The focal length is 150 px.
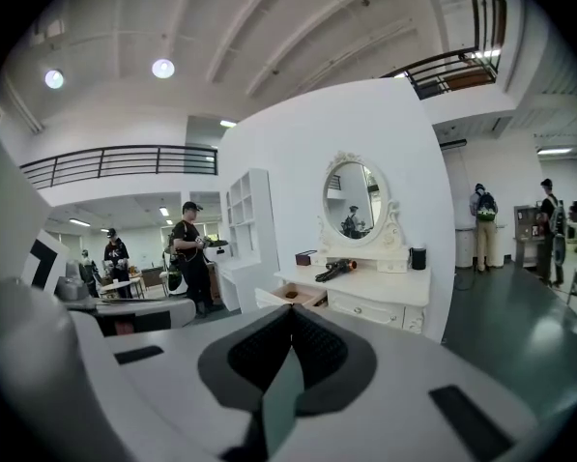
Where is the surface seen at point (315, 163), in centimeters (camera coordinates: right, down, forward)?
(13.8, -34.7, 70.7)

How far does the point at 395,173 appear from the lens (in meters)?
0.437

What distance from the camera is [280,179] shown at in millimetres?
928

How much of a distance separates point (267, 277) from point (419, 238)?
3.668 ft

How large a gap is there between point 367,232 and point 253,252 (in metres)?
1.027

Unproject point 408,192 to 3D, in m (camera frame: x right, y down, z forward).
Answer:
(0.417, -0.135, 0.413)

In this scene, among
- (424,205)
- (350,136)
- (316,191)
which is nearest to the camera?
(424,205)

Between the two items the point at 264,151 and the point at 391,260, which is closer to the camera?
the point at 391,260

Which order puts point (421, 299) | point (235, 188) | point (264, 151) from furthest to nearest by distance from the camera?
1. point (235, 188)
2. point (264, 151)
3. point (421, 299)

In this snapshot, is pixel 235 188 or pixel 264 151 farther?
pixel 235 188

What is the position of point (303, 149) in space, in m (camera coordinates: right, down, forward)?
(0.084, -0.458, 0.754)

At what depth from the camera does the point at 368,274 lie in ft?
1.673

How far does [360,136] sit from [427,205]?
37.8 centimetres

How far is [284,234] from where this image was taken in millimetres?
946

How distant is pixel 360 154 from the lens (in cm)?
53.2

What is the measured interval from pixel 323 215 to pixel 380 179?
0.990 ft

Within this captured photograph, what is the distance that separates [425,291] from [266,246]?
1.008 meters

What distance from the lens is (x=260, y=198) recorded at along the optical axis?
116.7 cm

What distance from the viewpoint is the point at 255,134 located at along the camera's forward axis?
1.130 meters

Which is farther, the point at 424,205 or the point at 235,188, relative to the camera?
the point at 235,188

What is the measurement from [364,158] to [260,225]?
0.884 meters

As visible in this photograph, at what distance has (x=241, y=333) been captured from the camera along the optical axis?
0.218ft

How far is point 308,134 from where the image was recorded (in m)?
0.716
